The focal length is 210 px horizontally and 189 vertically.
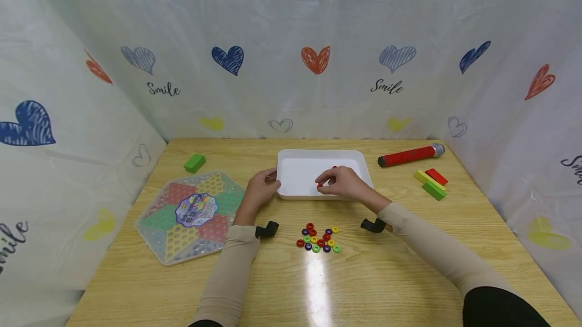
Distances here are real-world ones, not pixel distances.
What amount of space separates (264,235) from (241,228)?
0.238 ft

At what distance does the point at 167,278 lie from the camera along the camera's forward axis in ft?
1.490

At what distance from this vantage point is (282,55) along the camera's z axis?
501 mm

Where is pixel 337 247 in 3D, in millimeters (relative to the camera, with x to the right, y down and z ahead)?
(106, 222, 501)

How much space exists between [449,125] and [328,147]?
436 millimetres

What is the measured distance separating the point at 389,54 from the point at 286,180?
443 millimetres

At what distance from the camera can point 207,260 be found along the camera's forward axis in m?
0.479

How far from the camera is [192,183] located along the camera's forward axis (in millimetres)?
614

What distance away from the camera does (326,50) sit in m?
0.491

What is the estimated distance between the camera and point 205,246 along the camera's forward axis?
495 millimetres

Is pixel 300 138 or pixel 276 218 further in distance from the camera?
pixel 300 138

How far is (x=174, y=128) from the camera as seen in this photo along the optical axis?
0.698 metres

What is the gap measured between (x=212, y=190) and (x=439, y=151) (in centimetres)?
73.2

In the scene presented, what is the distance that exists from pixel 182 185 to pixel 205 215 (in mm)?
139

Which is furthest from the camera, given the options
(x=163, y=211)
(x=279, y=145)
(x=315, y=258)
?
(x=279, y=145)

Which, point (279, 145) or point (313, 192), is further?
point (279, 145)

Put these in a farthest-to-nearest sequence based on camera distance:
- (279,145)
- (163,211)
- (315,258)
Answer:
(279,145) > (163,211) > (315,258)

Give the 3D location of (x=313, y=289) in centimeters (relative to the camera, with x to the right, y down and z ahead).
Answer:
(4.2, 29.6, 44.7)

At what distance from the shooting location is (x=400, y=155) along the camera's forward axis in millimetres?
688

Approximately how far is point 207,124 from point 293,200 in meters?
0.394

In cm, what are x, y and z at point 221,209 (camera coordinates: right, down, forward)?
(-18.9, 13.3, 55.7)

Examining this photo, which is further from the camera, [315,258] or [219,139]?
[219,139]

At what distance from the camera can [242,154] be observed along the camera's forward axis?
0.721 m
